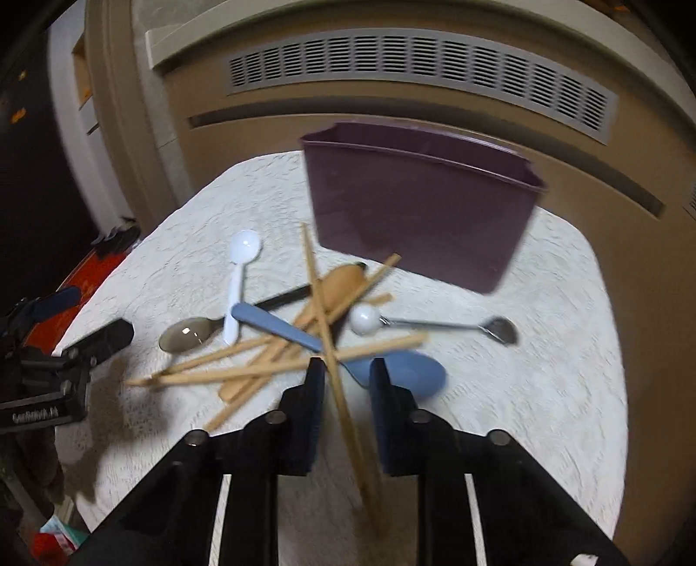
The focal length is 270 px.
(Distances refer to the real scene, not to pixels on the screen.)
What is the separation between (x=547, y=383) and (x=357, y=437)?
146 millimetres

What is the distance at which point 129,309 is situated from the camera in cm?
21.6

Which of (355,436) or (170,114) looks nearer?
(355,436)

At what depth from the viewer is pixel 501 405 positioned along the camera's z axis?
14.7 cm

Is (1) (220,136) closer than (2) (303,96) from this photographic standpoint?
No

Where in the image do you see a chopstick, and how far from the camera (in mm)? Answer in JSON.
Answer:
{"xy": [324, 318], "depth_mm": 184}

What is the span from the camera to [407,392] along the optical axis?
0.322ft

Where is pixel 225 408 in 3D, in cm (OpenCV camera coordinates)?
(-8.0, 7.5, 15.3)

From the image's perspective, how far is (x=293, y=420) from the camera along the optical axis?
0.082m

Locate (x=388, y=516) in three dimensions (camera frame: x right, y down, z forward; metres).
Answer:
(0.023, 0.122, 0.110)

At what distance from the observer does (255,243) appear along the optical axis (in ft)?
0.873

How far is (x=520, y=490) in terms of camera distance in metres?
0.045

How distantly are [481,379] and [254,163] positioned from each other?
464 mm

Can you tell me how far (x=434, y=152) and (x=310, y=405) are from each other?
8.86 inches

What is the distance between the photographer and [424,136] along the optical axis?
0.666 ft

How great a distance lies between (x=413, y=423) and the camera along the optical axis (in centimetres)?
7.7

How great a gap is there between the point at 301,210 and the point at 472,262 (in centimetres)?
20.2

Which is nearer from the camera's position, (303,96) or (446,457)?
(446,457)

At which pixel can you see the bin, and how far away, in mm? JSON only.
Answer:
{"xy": [418, 213], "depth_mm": 183}
